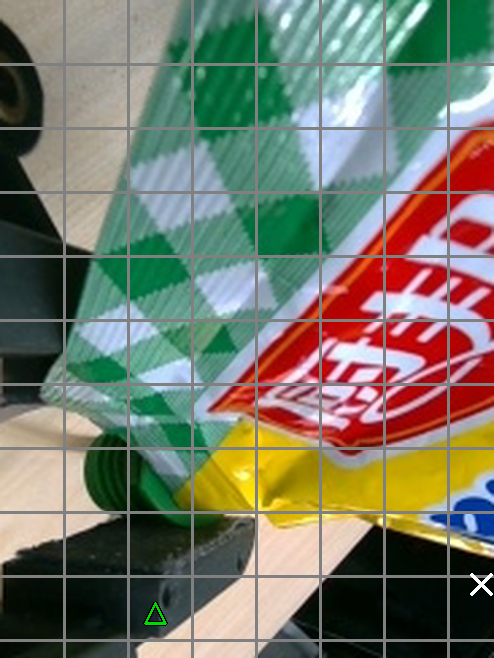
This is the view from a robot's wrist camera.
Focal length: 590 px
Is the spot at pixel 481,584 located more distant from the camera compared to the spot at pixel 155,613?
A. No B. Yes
B
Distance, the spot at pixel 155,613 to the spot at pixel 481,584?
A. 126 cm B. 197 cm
B
